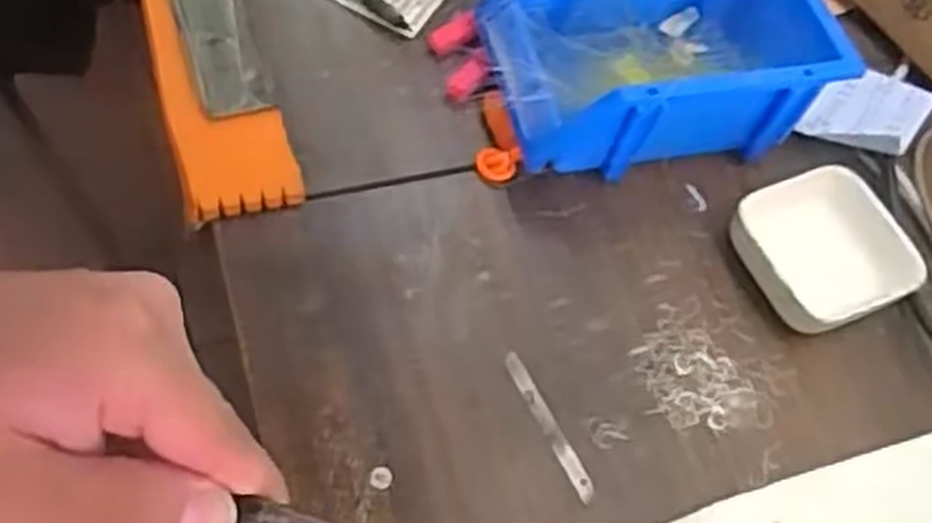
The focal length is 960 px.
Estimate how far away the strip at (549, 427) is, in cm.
47.9
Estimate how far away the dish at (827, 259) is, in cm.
52.6
